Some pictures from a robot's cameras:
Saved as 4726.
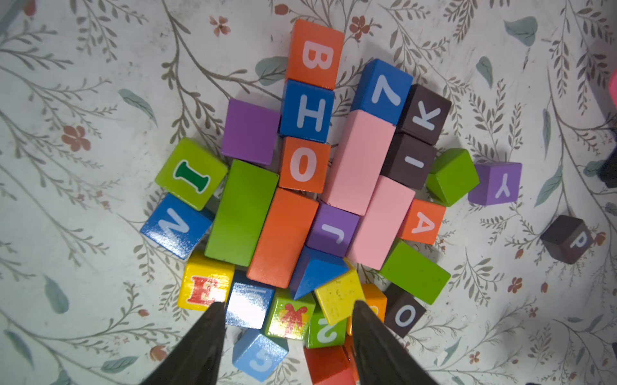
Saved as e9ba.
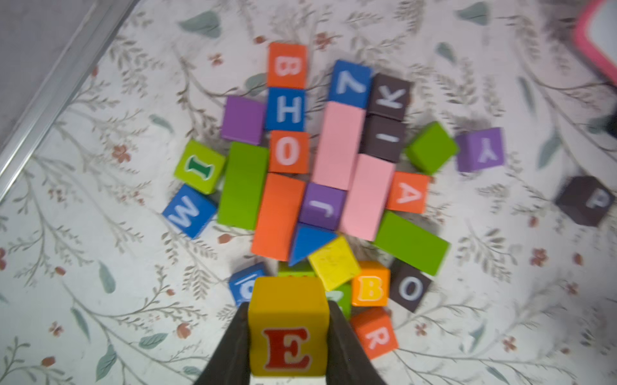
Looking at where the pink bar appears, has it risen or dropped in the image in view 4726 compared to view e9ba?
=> Dropped
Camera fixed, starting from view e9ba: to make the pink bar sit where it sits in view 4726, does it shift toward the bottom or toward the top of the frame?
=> Toward the bottom
